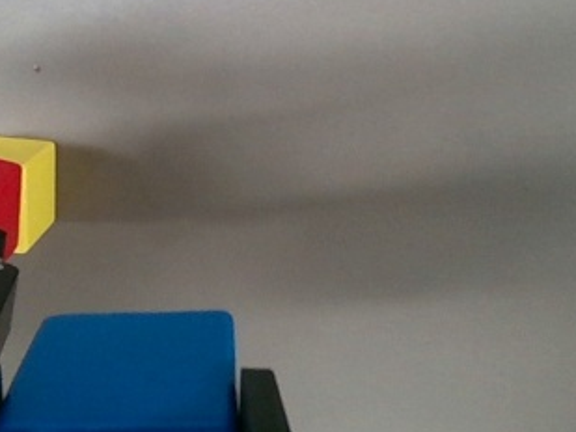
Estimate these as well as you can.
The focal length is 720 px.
Tell me the distance from the viewpoint to the spot at x=286, y=71.
(A) 688 mm
(B) 1252 mm
(C) 378 mm
(D) 2277 mm
(C) 378 mm

How much farther from the camera is the spot at x=502, y=410 than the spot at x=521, y=62?
(A) 69 mm
(B) 20 mm
(C) 46 mm
(D) 30 mm
(A) 69 mm

Can you estimate how far the spot at x=286, y=71 is from the spot at x=521, y=62?
(A) 116 mm
(B) 32 mm
(C) 61 mm
(A) 116 mm

Can you tell if the spot at x=40, y=181 is closer to the camera than the spot at x=470, y=349?
(A) No
(B) Yes
(B) Yes

Calculate the distance from the spot at x=40, y=181 to the spot at x=502, y=410.
(A) 291 mm
(B) 133 mm
(A) 291 mm

What is the distance between the camera and the spot at x=521, y=81?
(A) 378 mm
(B) 208 mm
(C) 115 mm
(D) 63 mm
(A) 378 mm

Estimate the true distance between the spot at x=470, y=349 and the spot at x=274, y=105.
(A) 301 mm
(B) 176 mm
(C) 512 mm
(D) 872 mm
(B) 176 mm

How far does the spot at x=274, y=105 lie from the point of view of this shot?
(A) 716 mm
(B) 384 mm
(B) 384 mm

